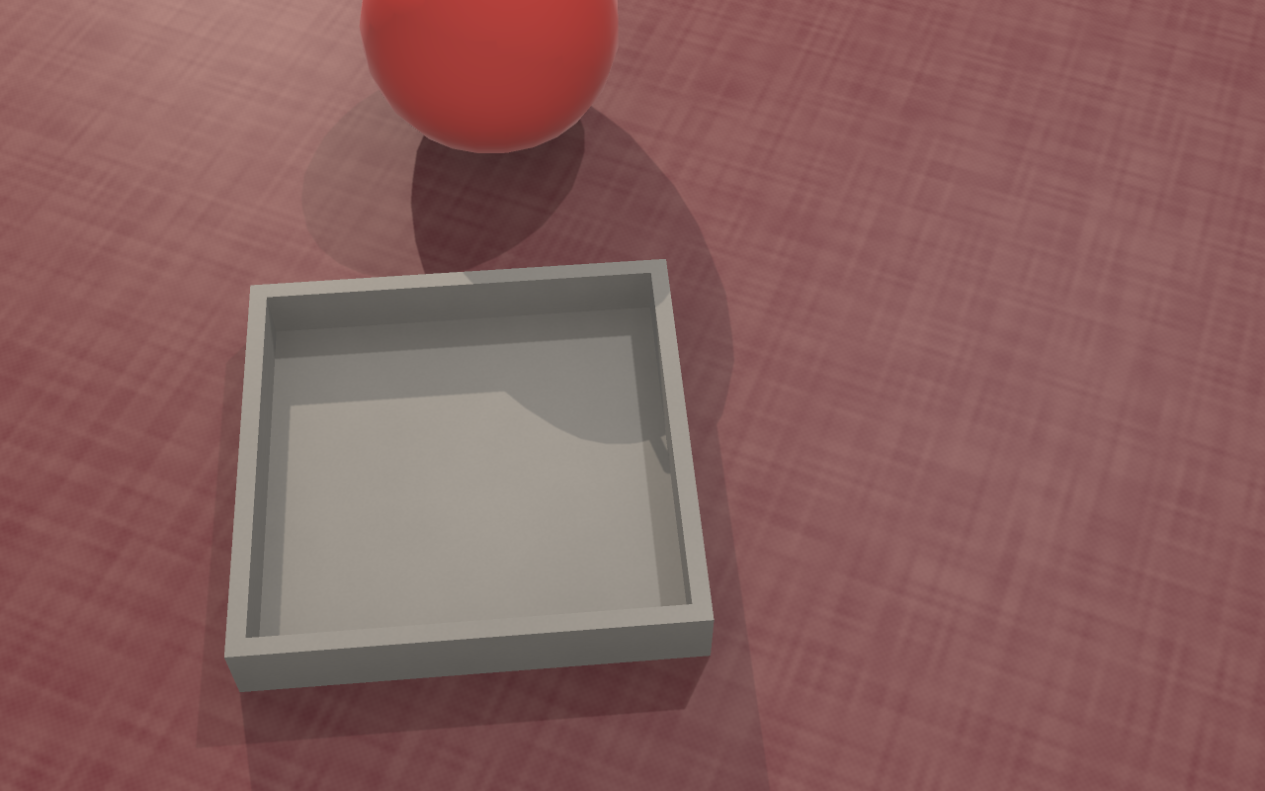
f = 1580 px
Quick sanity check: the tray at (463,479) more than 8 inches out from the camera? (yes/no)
Yes
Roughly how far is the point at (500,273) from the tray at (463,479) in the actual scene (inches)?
About 2.1 inches
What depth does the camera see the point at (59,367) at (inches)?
About 15.5 inches
